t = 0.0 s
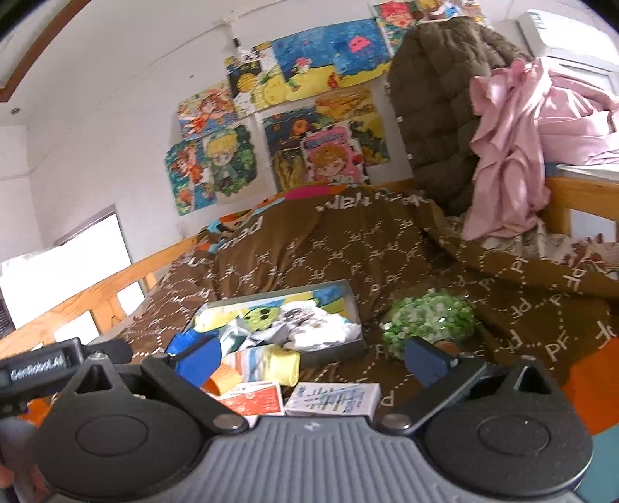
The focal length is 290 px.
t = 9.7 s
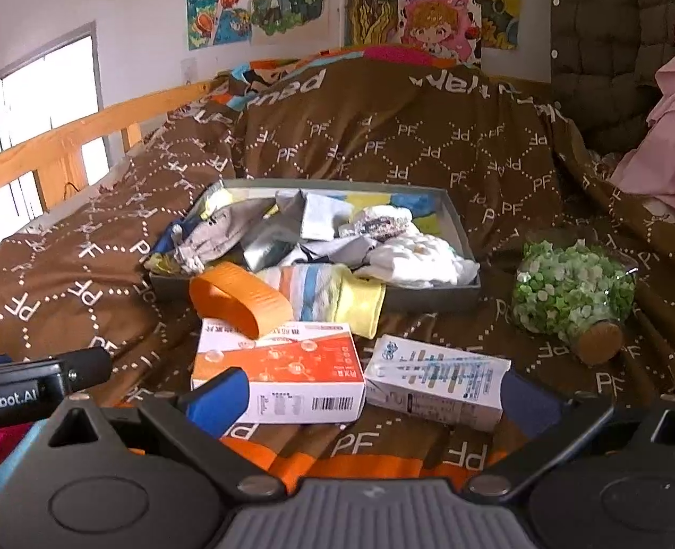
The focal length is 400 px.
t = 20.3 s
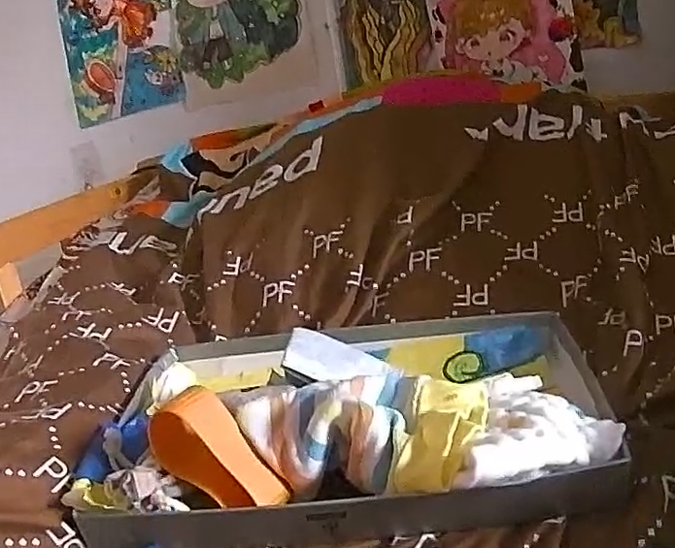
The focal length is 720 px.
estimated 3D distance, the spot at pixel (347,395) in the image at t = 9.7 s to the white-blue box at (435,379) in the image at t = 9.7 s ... 7.0cm
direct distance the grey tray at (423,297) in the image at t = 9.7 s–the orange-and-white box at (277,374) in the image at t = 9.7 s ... 16.7cm
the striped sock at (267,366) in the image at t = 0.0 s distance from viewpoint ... 39.6cm
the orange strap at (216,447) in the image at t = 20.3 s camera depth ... 42.2cm
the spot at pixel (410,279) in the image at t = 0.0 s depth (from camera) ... 57.1cm
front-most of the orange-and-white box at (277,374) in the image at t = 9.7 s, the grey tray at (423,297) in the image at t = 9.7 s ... the orange-and-white box
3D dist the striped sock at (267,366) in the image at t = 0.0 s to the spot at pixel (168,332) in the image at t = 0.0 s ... 27.4cm
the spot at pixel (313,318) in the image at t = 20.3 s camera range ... 70.5cm
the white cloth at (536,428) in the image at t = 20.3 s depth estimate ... 38.6cm
